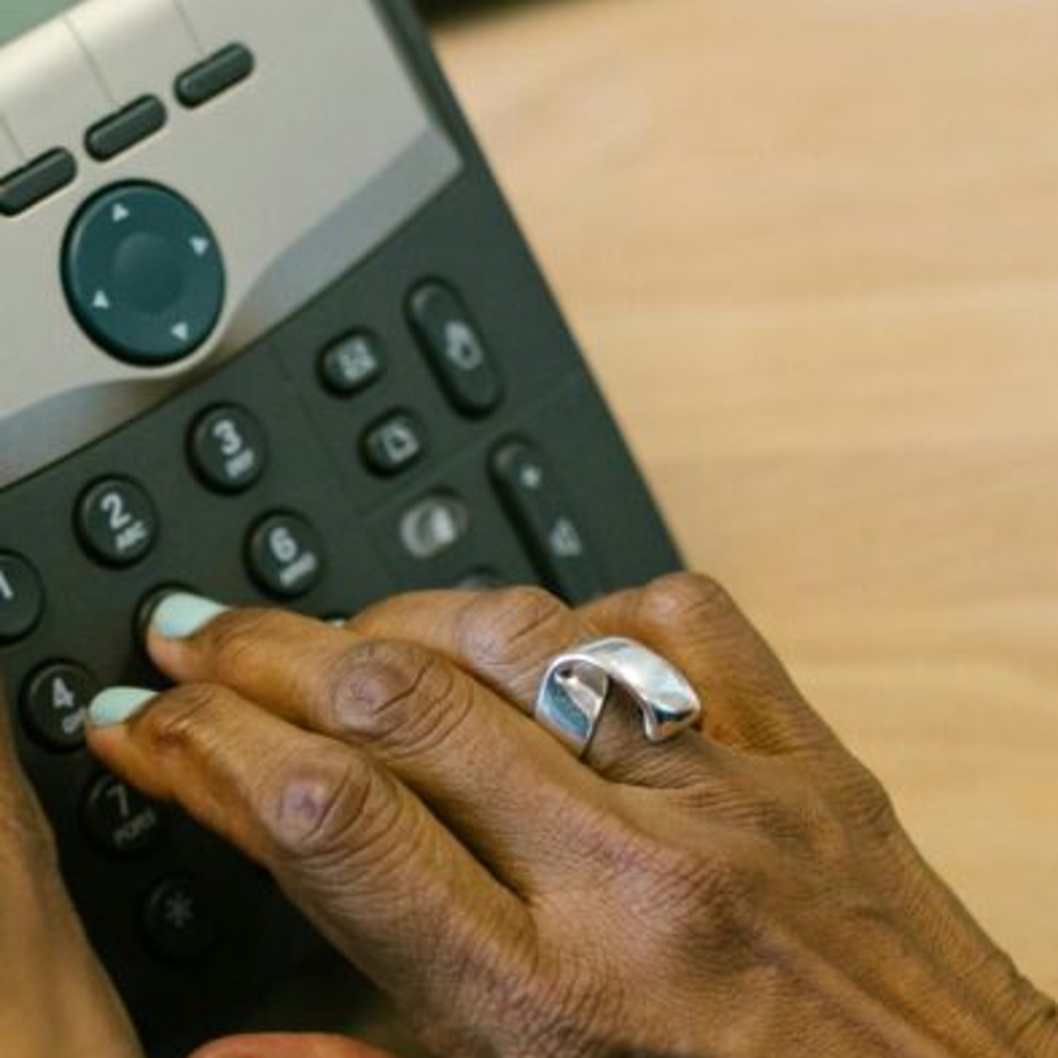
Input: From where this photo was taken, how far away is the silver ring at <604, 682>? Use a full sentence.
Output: The silver ring at <604, 682> sits 19 inches from the camera.
